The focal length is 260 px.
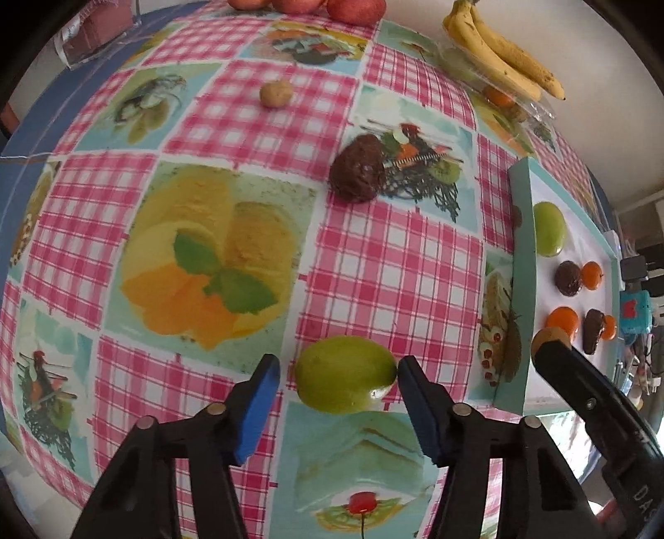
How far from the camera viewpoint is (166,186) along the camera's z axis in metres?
0.126

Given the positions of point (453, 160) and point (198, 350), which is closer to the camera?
point (198, 350)

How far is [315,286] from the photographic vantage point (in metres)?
0.141

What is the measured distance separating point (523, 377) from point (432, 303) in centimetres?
8.8

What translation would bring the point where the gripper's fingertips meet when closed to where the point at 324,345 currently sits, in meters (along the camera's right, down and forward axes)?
(-0.005, -0.011, -0.021)

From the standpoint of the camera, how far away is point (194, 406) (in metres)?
0.114

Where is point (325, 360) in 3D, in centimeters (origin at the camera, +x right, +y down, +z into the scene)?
(-0.5, 2.9, 10.5)

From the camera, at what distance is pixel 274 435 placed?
0.400 ft

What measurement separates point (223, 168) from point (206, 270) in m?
0.067

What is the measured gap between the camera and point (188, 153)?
0.132 meters

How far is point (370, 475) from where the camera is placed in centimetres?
12.9

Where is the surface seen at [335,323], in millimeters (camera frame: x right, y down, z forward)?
(-1, 18, 140)

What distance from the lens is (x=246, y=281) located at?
13.2 centimetres

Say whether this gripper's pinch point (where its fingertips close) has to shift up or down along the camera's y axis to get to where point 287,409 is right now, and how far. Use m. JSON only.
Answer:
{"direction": "down", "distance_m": 0.029}

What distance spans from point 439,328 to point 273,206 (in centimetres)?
12.8

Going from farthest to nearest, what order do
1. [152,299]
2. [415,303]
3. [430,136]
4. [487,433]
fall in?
[430,136] > [415,303] > [152,299] > [487,433]

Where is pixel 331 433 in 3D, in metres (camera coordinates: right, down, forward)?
(-0.003, 0.081, 0.130)

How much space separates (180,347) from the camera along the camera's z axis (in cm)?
11.8

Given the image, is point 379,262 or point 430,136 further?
point 430,136

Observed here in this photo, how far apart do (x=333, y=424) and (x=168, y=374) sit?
0.319ft

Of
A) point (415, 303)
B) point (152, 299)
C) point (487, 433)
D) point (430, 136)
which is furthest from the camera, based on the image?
point (430, 136)

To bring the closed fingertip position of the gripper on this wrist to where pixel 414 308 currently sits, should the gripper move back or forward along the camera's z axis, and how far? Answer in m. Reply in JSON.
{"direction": "forward", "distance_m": 0.022}

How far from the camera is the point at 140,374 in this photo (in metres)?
0.109

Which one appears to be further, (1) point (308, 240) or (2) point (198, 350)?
(1) point (308, 240)

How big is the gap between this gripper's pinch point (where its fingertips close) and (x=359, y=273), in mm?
50

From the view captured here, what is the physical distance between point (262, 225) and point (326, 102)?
0.388ft

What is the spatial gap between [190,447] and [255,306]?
3.36 inches
